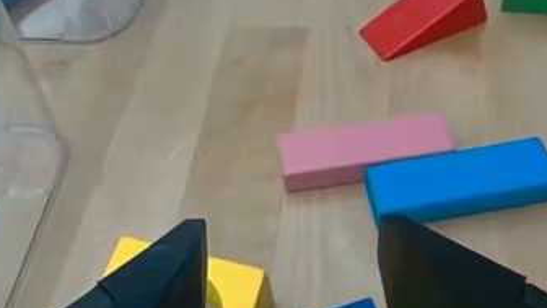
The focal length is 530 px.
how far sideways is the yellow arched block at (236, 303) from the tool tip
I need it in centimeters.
1.2 centimeters left
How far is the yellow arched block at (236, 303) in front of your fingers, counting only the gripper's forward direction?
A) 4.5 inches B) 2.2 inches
B)
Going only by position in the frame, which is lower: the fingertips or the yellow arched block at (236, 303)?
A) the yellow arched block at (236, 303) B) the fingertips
A)
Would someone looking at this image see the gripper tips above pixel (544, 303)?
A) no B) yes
B)
